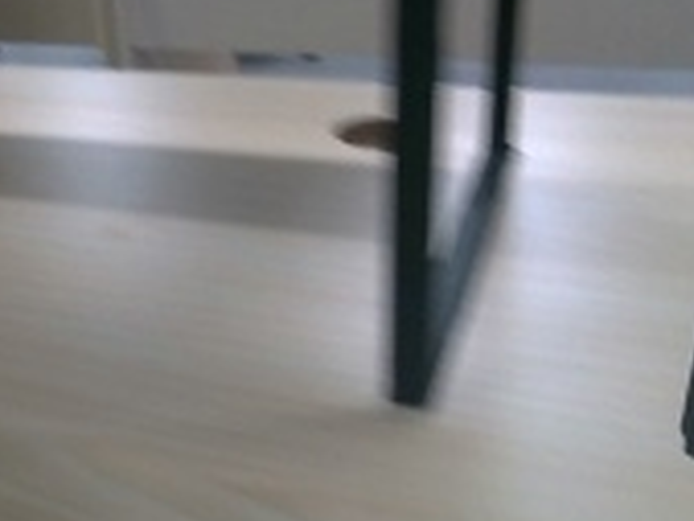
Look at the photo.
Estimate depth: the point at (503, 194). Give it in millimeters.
Around 425 millimeters.
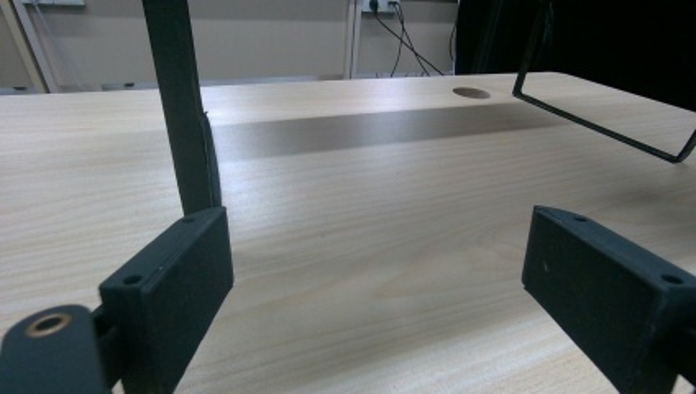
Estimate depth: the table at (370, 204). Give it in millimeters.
Around 285 millimeters.
